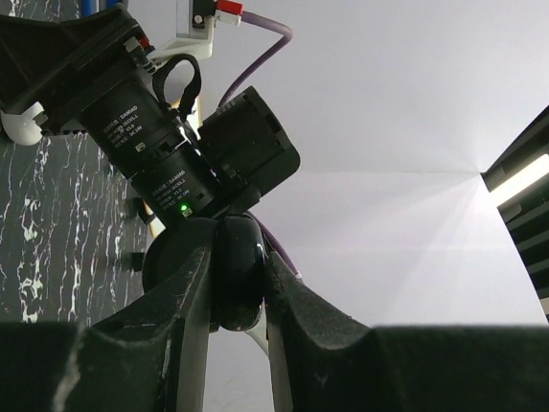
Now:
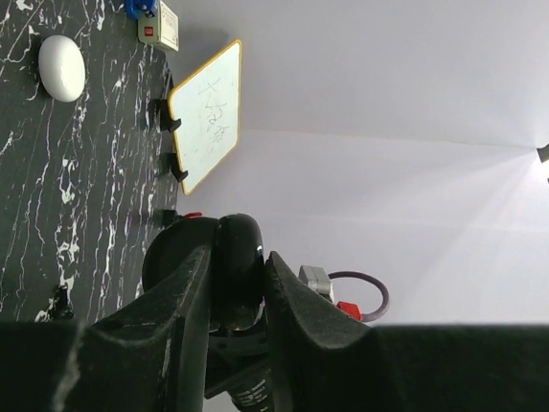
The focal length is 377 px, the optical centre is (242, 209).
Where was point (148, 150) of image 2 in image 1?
[113, 194]
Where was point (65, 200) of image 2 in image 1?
[28, 238]
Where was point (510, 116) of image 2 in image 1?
[451, 145]
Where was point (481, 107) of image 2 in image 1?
[424, 138]
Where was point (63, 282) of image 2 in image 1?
[26, 317]
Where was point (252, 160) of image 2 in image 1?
hidden
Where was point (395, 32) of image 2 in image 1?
[337, 75]
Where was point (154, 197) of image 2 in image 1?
[121, 240]
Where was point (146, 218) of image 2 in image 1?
[113, 260]
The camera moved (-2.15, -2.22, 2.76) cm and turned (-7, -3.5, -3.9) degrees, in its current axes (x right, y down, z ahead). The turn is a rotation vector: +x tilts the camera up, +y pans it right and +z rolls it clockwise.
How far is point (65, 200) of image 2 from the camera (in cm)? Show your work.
Same point in image 1: (28, 238)
Lens distortion: small
Without the rotation = (28, 238) rotated by (7, 3.5, 3.9) degrees = (58, 178)
Shift in y = 178 - 200 = -22 px
Pixels from centre = 178 - 209 = -31 px
Depth = (focal length * move down - pixels from centre * move ahead) / shift = (377 * (-2.22) - (-31) * 2.76) / (-22) = (-836.94 - (-85.56)) / (-22) = -751.38 / (-22) = 34.2 cm
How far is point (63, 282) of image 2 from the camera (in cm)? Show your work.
Same point in image 1: (26, 317)
Lens distortion: small
Without the rotation = (26, 317) rotated by (7, 3.5, 3.9) degrees = (55, 253)
Shift in y = 253 - 282 = -29 px
Pixels from centre = 253 - 209 = 44 px
Depth = (focal length * move down - pixels from centre * move ahead) / shift = (377 * (-2.22) - 44 * 2.76) / (-29) = (-836.94 - 121.44) / (-29) = -958.38 / (-29) = 33.0 cm
